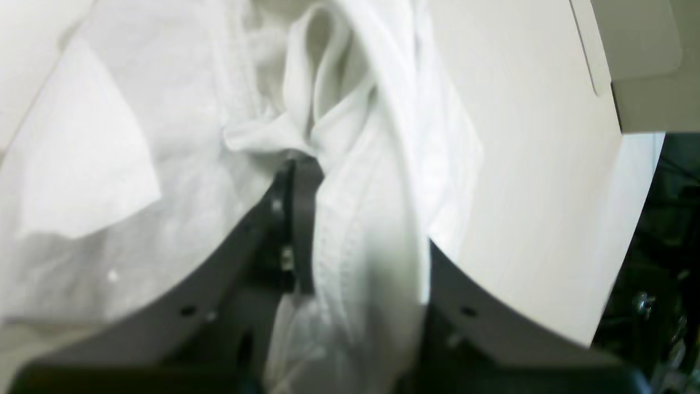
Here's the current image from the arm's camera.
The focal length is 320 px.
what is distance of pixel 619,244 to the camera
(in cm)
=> It's 56.5 centimeters away.
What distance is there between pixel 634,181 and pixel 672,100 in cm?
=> roughly 17.7 centimeters
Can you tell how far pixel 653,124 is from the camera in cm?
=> 49.0 centimeters or so.
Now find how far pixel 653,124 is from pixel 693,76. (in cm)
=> About 8.4 centimeters, straight-line.
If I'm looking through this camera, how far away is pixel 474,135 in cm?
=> The depth is 29.0 centimeters.
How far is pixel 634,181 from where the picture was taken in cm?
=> 58.2 centimeters, roughly.
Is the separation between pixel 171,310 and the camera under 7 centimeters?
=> yes
